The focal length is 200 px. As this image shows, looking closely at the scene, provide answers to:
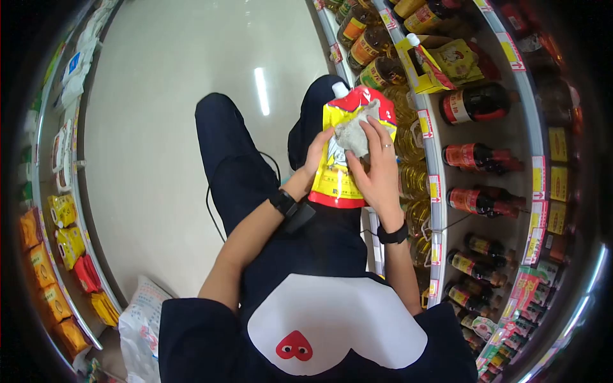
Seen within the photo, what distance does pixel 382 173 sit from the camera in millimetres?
305

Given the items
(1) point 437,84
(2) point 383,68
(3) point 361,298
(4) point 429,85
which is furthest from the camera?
(2) point 383,68

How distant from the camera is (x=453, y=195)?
1.665ft

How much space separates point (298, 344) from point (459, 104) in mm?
678

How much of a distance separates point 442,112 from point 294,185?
1.745 feet

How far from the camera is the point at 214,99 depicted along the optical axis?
41.2 cm

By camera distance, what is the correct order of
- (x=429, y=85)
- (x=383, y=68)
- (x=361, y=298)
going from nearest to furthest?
(x=361, y=298)
(x=429, y=85)
(x=383, y=68)

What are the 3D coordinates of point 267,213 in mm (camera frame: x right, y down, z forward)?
(-91, 27, 368)

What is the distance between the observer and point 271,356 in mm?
153

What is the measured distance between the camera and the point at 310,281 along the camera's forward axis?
281mm

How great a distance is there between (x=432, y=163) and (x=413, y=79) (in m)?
0.263

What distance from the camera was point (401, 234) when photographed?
319 mm

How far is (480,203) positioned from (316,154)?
0.487 metres

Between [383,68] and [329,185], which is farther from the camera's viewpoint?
[383,68]

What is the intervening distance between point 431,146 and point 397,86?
32.0 centimetres

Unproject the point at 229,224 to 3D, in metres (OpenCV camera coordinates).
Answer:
(-0.205, 0.058, 0.438)

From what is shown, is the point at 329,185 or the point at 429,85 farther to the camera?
the point at 429,85

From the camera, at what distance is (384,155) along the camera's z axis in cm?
30.6

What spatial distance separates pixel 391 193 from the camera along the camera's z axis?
0.313 m

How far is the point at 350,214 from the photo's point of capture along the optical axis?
47.2 centimetres

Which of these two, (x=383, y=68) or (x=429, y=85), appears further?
(x=383, y=68)

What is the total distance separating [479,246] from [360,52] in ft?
3.038

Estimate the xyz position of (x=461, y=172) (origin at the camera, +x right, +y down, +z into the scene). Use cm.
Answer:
(53.9, -9.9, 56.7)
